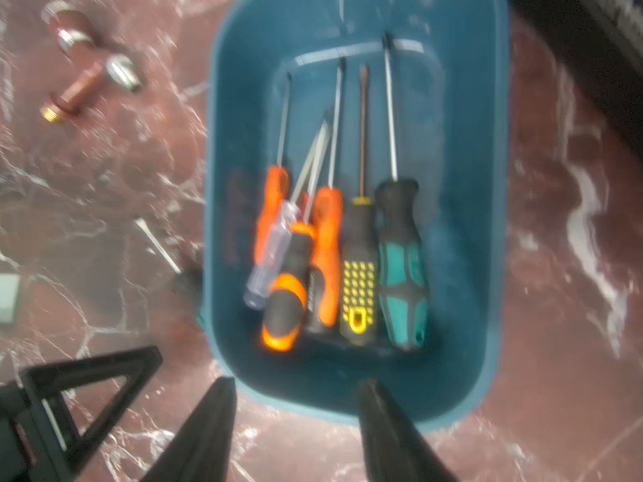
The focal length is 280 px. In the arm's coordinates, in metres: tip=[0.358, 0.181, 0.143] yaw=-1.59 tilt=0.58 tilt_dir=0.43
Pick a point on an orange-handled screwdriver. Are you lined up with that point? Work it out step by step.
Orange-handled screwdriver: pixel (278, 181)
Going straight down, the gripper lands at: (337, 320)
Offset right in the picture: about -0.047 m
Offset up in the picture: about 0.095 m
Picture right, in the arm's axes = (cos(yaw), sin(yaw)) = (cos(-1.59), sin(-1.59)) = (-0.019, -1.000)
Picture up, in the arm's axes = (-sin(yaw), cos(yaw)) = (1.000, -0.019)
Move = offset right * picture right + offset up * picture up = -0.047 * (-0.019, -1.000) + 0.095 * (1.000, -0.019) = (0.096, 0.045) m
New position = tip + move = (0.358, 0.181) + (0.096, 0.045) = (0.454, 0.226) m
Distance to move = sqrt(0.096^2 + 0.045^2) = 0.106 m
Lined up (within 0.02 m)? 0.106 >= 0.02, so no
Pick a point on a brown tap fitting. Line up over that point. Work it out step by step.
Brown tap fitting: pixel (99, 64)
Going straight down, the gripper lands at: (337, 320)
Offset right in the picture: about -0.234 m
Offset up in the picture: about 0.212 m
Picture right, in the arm's axes = (cos(yaw), sin(yaw)) = (cos(-1.59), sin(-1.59)) = (-0.019, -1.000)
Picture up, in the arm's axes = (-sin(yaw), cos(yaw)) = (1.000, -0.019)
Move = offset right * picture right + offset up * picture up = -0.234 * (-0.019, -1.000) + 0.212 * (1.000, -0.019) = (0.216, 0.230) m
New position = tip + move = (0.358, 0.181) + (0.216, 0.230) = (0.574, 0.411) m
Distance to move = sqrt(0.216^2 + 0.230^2) = 0.316 m
Lined up before moving (within 0.02 m)? 0.316 >= 0.02, so no
